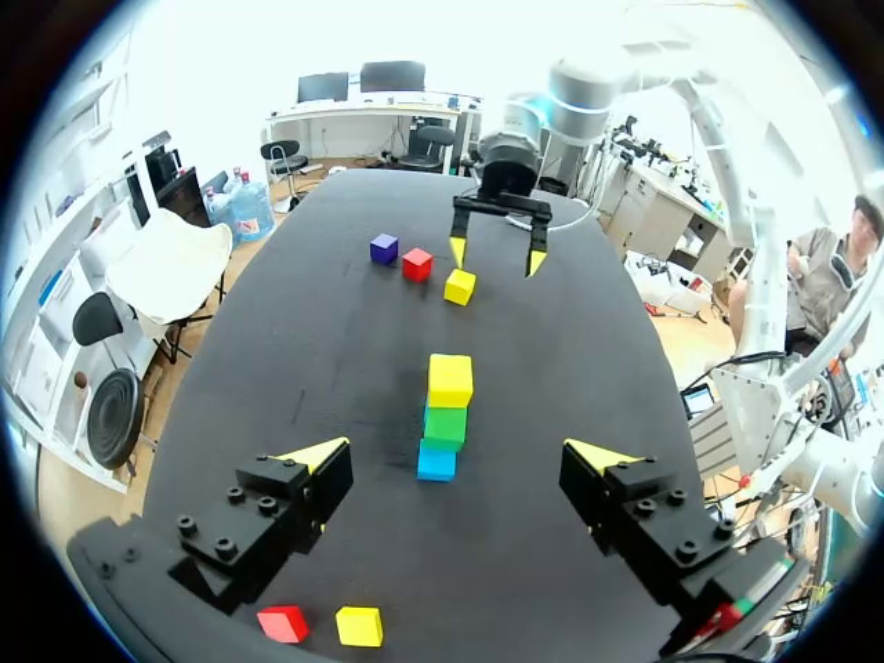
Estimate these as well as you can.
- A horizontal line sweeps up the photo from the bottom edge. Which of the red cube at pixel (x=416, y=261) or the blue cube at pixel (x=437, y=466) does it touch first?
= the blue cube
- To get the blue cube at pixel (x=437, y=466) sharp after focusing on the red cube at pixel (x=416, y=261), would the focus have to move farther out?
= no
